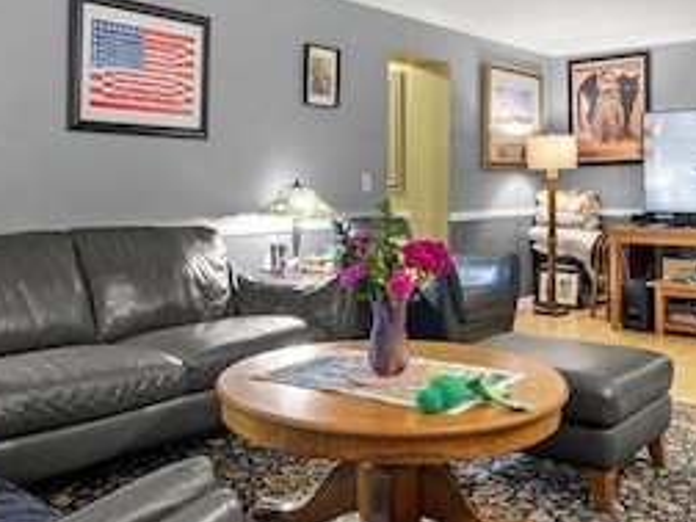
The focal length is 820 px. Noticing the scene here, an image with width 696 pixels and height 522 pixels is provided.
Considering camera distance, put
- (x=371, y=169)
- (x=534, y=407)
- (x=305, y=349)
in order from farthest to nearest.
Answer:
(x=371, y=169), (x=305, y=349), (x=534, y=407)

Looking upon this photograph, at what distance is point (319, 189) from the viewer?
4.95m

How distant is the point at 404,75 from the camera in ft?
20.8

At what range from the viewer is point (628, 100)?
6689 mm

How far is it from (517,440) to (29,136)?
256 cm

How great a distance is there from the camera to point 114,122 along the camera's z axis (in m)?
3.86

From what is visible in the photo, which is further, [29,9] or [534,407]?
[29,9]

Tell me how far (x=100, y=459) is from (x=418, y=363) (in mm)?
1126

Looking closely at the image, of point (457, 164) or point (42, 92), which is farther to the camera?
point (457, 164)

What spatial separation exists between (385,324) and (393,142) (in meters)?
4.05

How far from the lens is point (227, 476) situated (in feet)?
9.82

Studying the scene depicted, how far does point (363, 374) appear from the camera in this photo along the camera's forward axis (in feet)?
8.25

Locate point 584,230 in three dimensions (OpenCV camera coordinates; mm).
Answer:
(1912, -266, 6584)

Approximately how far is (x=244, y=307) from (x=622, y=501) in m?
1.91

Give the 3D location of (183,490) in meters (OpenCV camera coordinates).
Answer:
(-0.21, 0.29, 1.10)

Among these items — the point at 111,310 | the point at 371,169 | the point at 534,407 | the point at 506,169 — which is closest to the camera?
the point at 534,407

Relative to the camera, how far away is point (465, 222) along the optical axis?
20.4 feet

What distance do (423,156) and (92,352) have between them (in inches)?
144

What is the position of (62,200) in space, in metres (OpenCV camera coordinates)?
(-1.30, -0.29, 3.73)

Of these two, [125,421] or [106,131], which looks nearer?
[125,421]

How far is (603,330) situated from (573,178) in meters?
1.73

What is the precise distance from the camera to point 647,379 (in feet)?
9.21

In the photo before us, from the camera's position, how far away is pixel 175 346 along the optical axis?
3.21 meters
